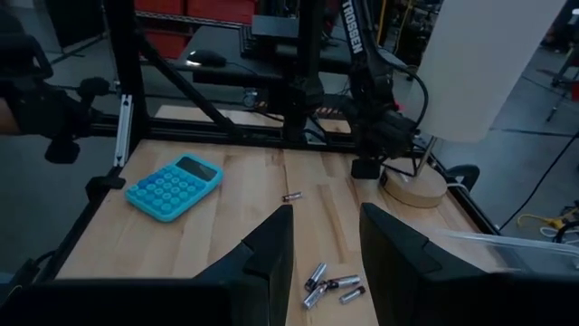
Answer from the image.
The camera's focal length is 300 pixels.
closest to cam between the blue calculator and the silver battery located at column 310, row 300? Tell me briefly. The silver battery is closest.
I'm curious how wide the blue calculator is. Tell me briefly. Around 15.6 centimetres, I'd say.
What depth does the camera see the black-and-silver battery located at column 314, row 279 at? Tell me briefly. The black-and-silver battery located at column 314, row 279 sits about 43.5 centimetres away.
